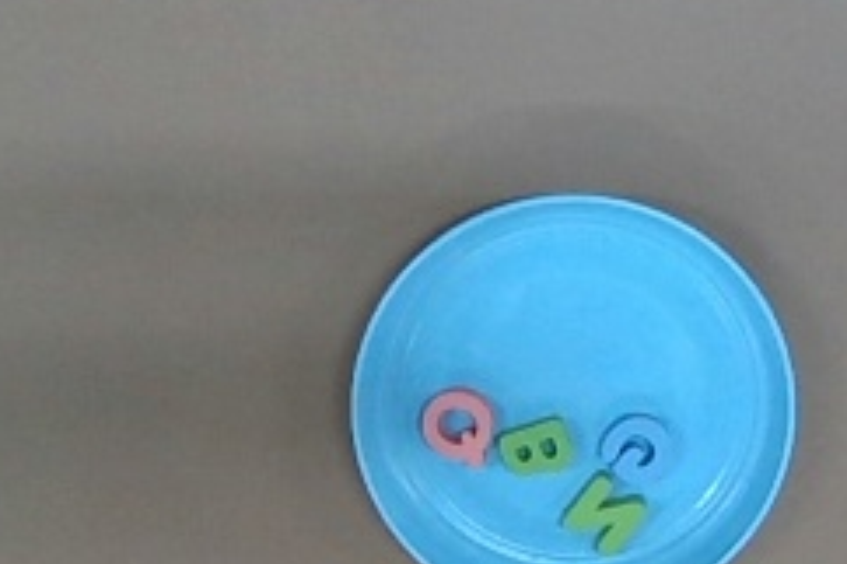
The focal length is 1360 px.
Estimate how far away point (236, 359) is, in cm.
62.6
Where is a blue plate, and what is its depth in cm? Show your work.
Position in the image: (575, 390)
Edges: (355, 409), (796, 409)
Size in pixels = 796 - 355 = 441 px
Actual size ≈ 19.7 cm
Distance from the camera = focal length × actual size / size in pixels = 1360 × 19.7 / 441 = 60.8 cm
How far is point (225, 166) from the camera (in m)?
0.613
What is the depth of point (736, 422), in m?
0.620
